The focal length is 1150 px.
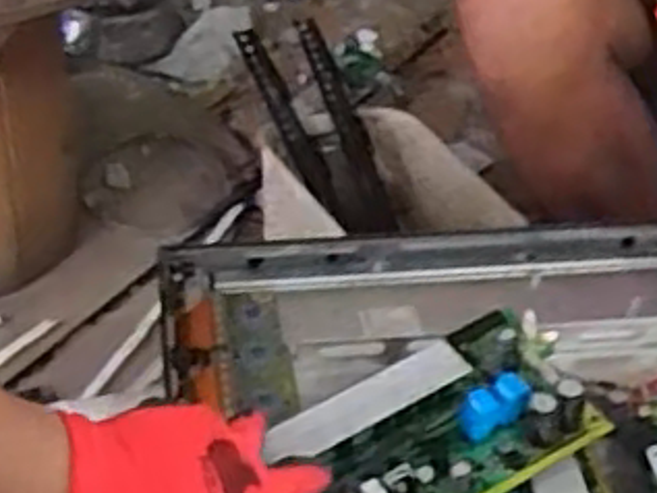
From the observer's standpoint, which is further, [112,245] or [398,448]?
[112,245]

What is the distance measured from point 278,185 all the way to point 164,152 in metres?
0.265

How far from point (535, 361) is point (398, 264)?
0.171 m

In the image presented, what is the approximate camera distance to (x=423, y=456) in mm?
656

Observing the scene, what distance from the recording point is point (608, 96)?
91.0 cm

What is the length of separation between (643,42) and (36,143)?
0.613 m

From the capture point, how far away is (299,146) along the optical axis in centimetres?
125.0

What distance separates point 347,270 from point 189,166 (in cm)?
60.9

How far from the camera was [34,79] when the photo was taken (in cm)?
114.3

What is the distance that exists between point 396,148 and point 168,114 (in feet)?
1.086

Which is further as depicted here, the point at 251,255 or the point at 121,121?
the point at 121,121

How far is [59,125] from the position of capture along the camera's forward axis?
1.220 meters

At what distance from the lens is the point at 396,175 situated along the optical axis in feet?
4.371

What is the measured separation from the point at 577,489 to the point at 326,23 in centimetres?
119.7

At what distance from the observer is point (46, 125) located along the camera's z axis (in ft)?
3.895

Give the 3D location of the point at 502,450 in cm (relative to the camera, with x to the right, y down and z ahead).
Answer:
(9.8, 11.5, 65.5)

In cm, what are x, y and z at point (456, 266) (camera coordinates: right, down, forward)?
(9.4, 1.4, 85.5)

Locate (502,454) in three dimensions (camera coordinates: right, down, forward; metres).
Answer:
(0.097, 0.117, 0.653)

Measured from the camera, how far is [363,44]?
167.8 cm

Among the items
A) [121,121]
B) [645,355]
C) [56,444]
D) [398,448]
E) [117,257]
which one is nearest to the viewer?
[56,444]

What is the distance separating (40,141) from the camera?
1182 mm

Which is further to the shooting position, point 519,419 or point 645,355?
point 645,355

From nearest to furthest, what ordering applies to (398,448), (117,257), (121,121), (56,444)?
(56,444), (398,448), (117,257), (121,121)
